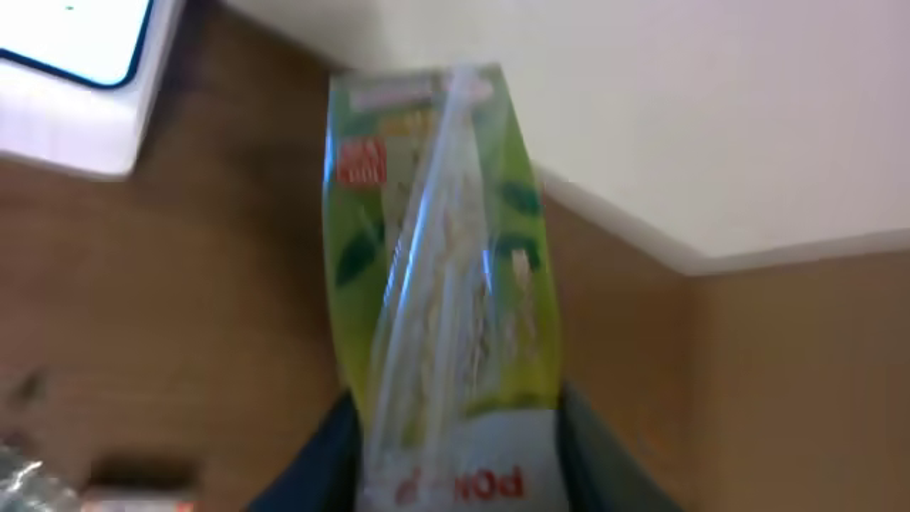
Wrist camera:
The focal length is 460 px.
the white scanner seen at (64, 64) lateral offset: 7.0 in to the left
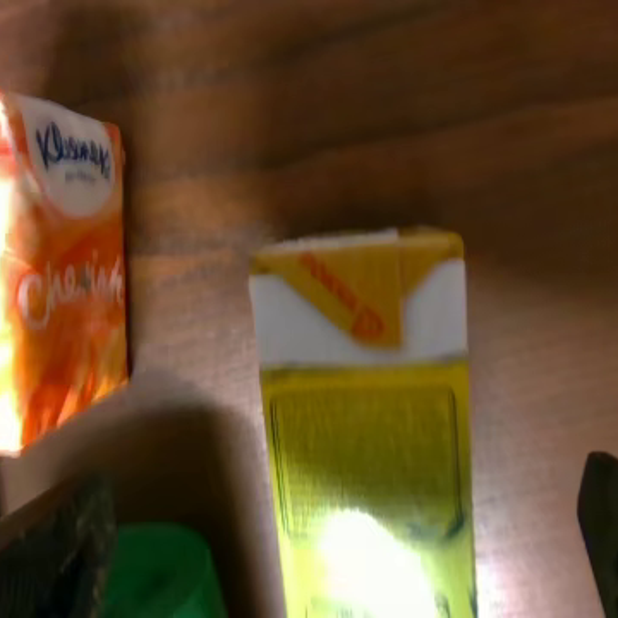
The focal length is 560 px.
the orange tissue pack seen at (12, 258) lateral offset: 2.5 in to the left
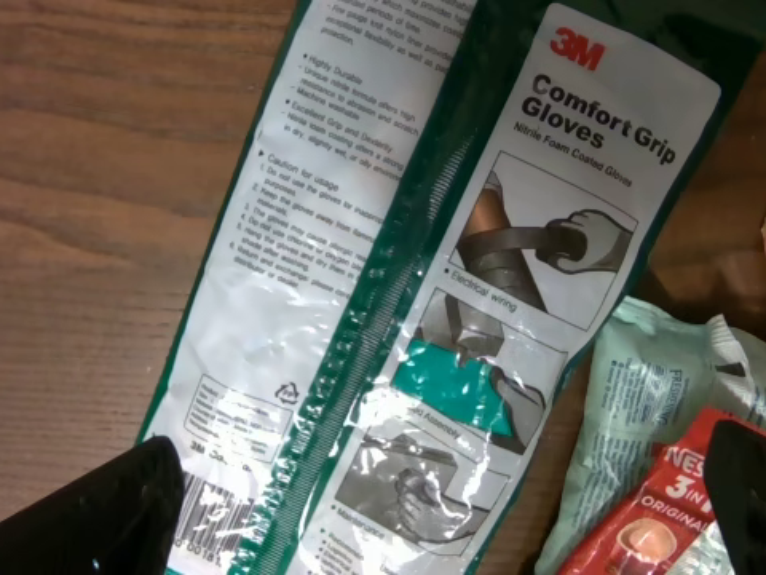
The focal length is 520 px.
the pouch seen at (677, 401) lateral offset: 3.1 in to the right
